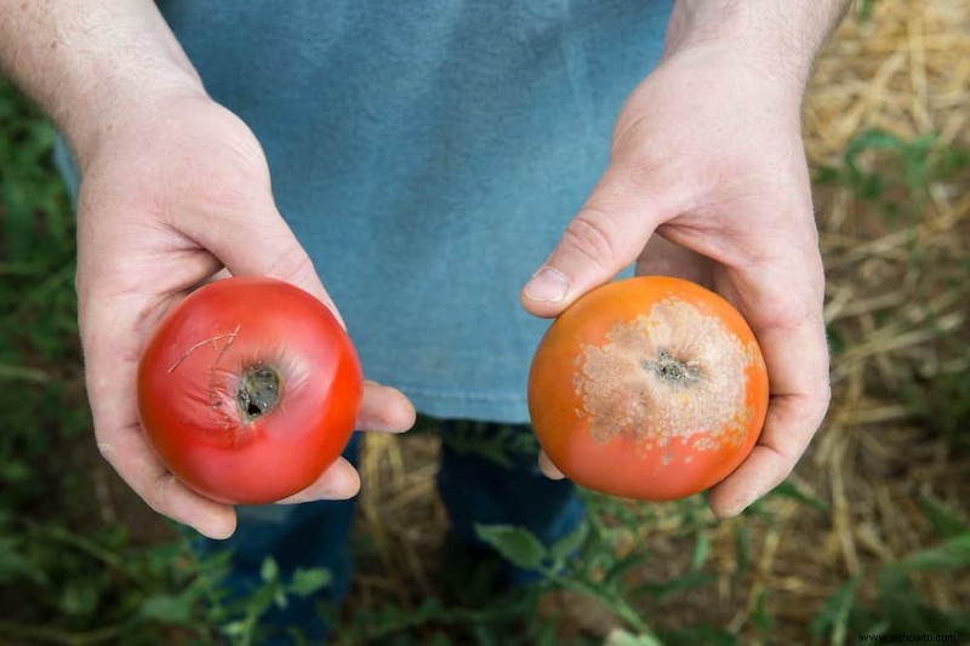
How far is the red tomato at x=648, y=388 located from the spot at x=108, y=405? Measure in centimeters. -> 19.6 centimeters
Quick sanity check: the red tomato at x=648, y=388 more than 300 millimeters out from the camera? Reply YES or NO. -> YES
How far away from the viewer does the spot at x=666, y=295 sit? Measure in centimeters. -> 51.0 centimeters
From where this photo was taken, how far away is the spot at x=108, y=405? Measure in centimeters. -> 53.2 centimeters
